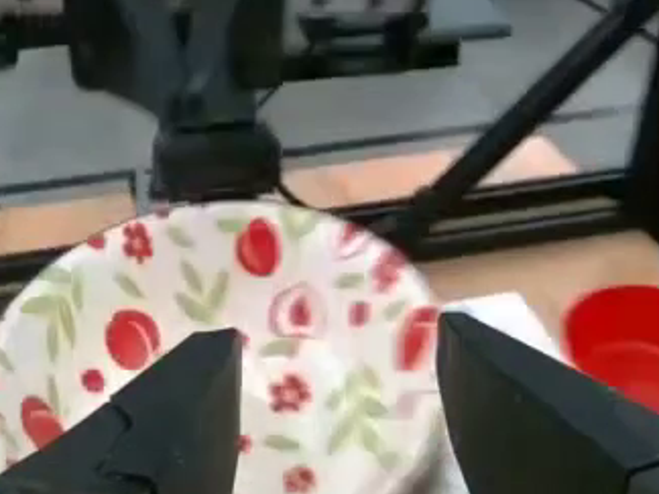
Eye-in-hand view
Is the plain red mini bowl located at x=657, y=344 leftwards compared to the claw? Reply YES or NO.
NO.
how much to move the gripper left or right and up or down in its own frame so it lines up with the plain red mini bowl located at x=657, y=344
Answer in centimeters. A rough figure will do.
Right by 25 centimeters / down by 17 centimeters.
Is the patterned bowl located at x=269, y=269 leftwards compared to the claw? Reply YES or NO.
YES.
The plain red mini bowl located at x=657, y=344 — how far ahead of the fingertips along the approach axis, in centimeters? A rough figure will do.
28 centimeters.
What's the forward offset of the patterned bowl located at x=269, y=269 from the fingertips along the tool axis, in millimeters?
82 millimeters.
